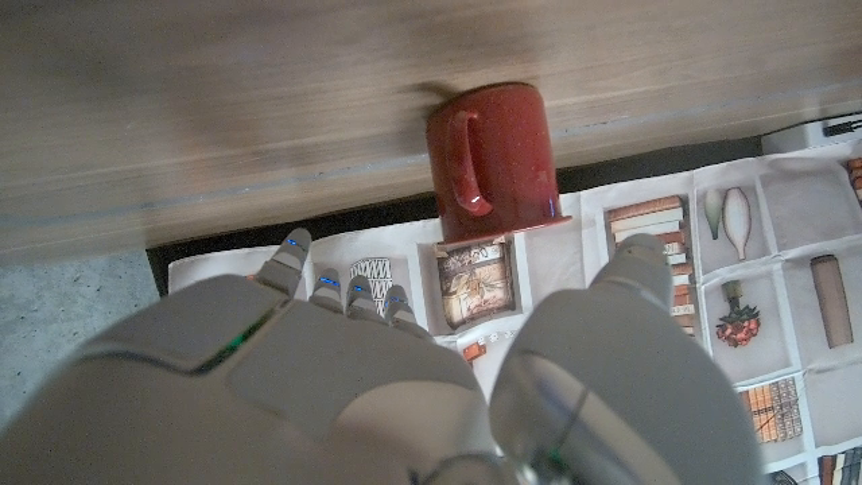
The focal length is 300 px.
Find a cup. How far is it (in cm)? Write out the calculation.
Position in the image: (486, 130)
Opposite edges: (433, 172), (549, 149)
Apparent size = √((549 − 433)² + (172 − 149)²) = 118 px
True size ≈ 7.0 cm
Distance = focal length × true size / apparent size = 300 × 7.0 / 118 = 17.8 cm
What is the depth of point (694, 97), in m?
0.274
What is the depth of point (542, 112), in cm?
17.9
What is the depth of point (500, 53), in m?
0.140
